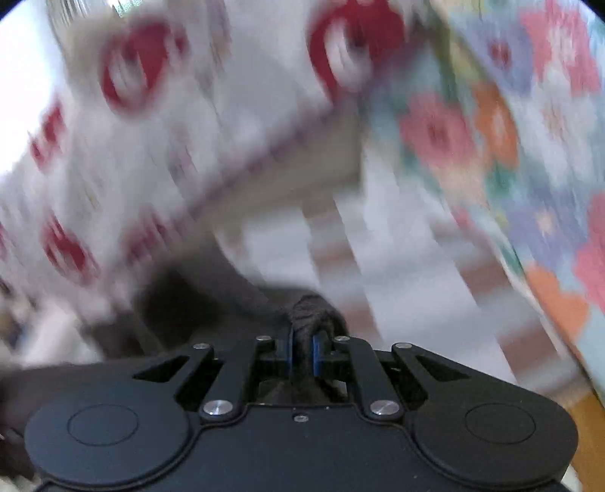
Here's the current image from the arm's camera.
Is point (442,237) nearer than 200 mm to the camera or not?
No
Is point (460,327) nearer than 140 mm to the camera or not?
No
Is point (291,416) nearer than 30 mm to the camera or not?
No
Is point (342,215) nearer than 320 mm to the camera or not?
No
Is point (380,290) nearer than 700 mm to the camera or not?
Yes
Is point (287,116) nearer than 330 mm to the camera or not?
No
